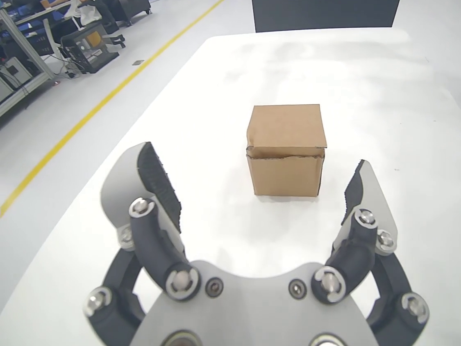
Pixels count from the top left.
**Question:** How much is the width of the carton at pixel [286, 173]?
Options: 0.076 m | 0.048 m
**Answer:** 0.076 m

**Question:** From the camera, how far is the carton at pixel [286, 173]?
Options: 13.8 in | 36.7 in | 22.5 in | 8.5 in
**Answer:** 8.5 in

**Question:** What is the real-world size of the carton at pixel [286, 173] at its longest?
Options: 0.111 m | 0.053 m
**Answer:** 0.111 m

